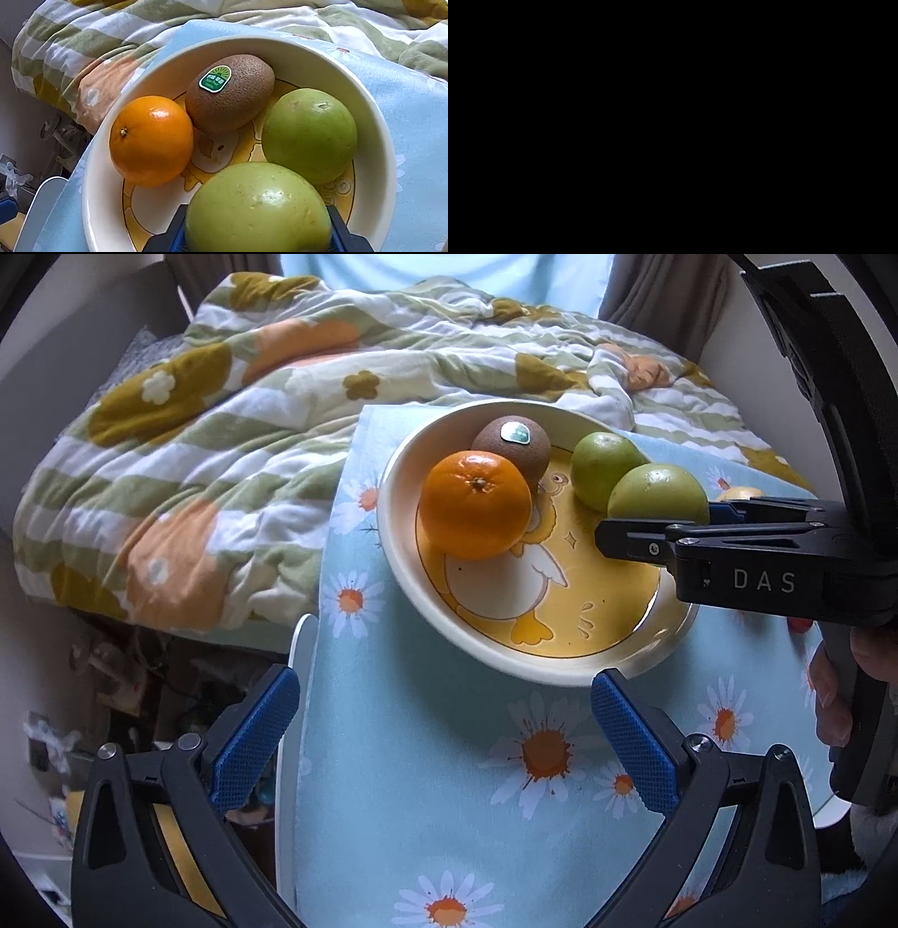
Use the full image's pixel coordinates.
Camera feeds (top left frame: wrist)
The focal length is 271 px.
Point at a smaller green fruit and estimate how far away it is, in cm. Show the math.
Pixel: (310, 136)
Endpoints: (267, 111), (353, 157)
Span in the image = √((353 - 267)² + (157 - 111)²) = 98 px
True span ≈ 5.1 cm
Depth = focal length · true span / span in the image = 271 · 5.1 / 98 = 14.1 cm
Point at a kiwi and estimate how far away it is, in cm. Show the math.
Pixel: (231, 92)
Endpoints: (188, 113), (274, 73)
Span in the image = √((274 - 188)² + (113 - 73)²) = 95 px
True span ≈ 6.1 cm
Depth = focal length · true span / span in the image = 271 · 6.1 / 95 = 17.4 cm
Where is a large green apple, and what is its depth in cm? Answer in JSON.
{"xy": [255, 231], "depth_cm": 7.8}
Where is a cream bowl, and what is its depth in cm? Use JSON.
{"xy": [380, 147], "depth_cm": 13.3}
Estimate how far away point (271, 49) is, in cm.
18.1
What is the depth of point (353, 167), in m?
0.154
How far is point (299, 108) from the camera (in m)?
0.132
